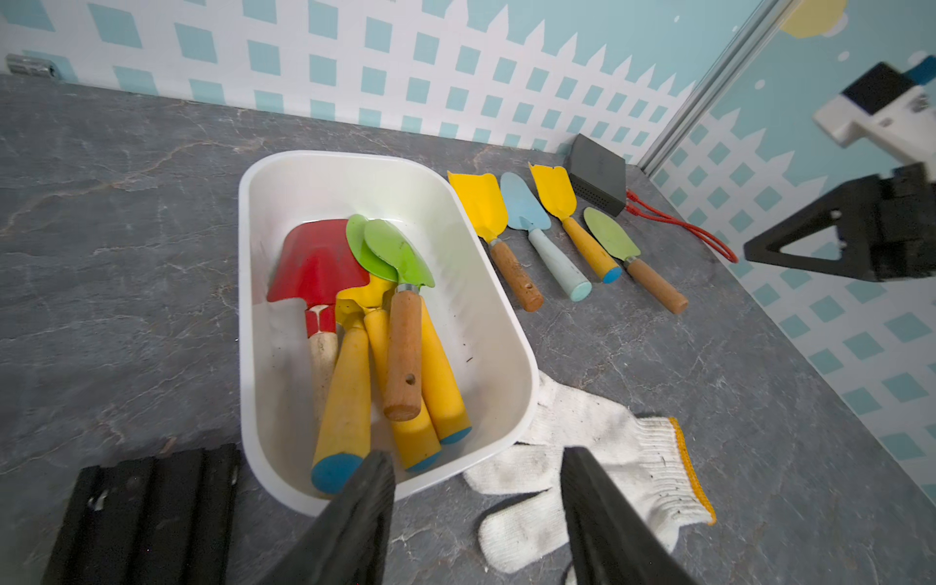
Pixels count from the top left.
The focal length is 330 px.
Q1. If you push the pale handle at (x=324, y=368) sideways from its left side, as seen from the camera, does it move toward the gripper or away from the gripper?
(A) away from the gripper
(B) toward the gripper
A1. B

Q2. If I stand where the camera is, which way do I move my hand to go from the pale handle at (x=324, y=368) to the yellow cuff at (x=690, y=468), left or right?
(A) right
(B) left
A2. A

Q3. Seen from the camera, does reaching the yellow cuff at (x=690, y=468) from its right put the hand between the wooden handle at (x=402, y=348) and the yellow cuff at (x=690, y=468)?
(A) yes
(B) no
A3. B

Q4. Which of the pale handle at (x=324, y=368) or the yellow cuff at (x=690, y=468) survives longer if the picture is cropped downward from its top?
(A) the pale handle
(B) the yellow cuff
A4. B

